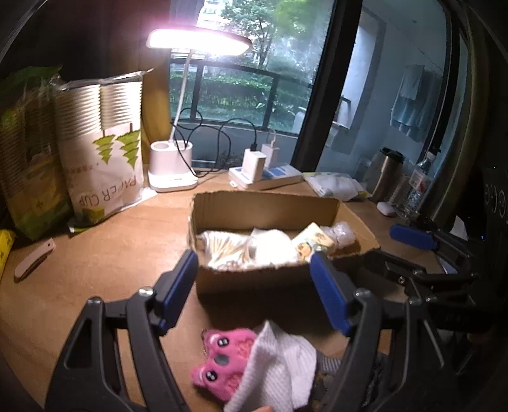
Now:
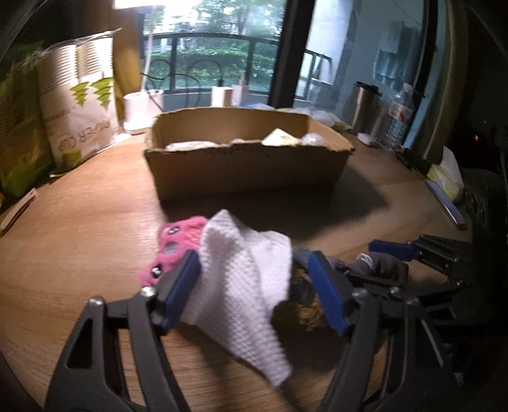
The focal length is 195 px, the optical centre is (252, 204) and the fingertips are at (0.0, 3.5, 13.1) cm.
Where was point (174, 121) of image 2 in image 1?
[209, 202]
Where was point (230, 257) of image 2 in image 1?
[270, 367]
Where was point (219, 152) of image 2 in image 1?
[265, 271]
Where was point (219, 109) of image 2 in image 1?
[255, 194]
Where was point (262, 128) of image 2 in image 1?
[293, 212]
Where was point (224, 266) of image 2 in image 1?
[265, 372]
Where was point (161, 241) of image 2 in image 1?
[209, 347]
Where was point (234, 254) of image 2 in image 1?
[274, 365]
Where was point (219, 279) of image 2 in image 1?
[260, 381]
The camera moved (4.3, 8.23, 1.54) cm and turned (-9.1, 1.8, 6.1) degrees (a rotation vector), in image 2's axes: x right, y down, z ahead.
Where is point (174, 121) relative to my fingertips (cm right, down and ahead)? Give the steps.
In image 1: (209, 202)
Lens distortion: too large to triangulate
Depth ≈ 25.2 cm
Right of the camera ≈ -11.5 cm
Down from the camera ≈ -12.3 cm
From the fingertips = (right, down, depth) - fingertips = (-11.5, -12.3, 25.2) - (0.0, 3.5, 13.1) = (-11.5, -15.8, 12.1) cm
Is that point where the fingertips would close? no
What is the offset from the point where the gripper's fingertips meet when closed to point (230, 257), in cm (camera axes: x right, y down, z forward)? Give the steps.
In image 1: (270, 367)
Lens distortion: too large to triangulate
Depth ≈ 13.2 cm
Right of the camera = (x - centre x) · depth / focal length = (230 - 252) · 13.2 / 195 = -1.5 cm
Down from the camera = (y - centre y) · depth / focal length = (257 - 204) · 13.2 / 195 = 3.6 cm
From the fingertips = (right, down, depth) - fingertips = (-1.5, 3.6, 13.2) - (0.0, 3.5, 13.1) = (-1.5, 0.1, 0.1) cm
Is that point where the fingertips would close? yes
